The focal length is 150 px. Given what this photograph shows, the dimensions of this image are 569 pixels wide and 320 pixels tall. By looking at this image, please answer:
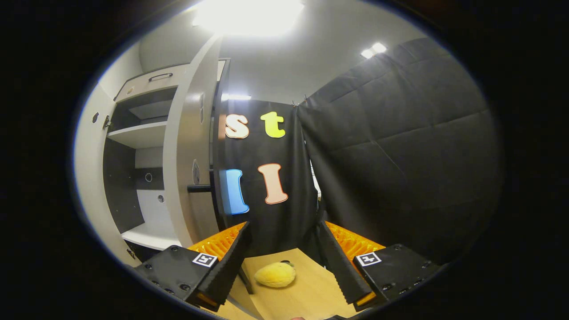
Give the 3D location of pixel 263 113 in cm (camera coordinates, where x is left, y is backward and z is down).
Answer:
(16.8, -103.0, -44.0)

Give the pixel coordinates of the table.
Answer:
[311, 293]

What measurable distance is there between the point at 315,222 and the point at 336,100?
3.146ft

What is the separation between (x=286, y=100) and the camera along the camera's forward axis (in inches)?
54.17

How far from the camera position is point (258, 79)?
5.198 feet

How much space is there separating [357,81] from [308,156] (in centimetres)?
69.9

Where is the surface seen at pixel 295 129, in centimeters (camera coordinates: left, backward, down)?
(-8.1, -108.5, -30.3)

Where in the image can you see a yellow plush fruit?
[275, 274]

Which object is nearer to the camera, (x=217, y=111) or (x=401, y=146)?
(x=217, y=111)

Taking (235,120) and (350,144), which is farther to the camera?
(235,120)

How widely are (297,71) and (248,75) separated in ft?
2.162

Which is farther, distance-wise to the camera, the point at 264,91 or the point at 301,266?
the point at 264,91

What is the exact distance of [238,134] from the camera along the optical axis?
2.823 feet

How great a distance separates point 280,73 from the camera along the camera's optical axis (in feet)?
5.074

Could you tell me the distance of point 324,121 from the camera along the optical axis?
2.861 feet

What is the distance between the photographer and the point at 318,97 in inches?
36.57

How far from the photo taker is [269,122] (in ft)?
3.350

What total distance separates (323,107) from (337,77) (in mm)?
289

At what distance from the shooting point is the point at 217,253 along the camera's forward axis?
7.6 centimetres
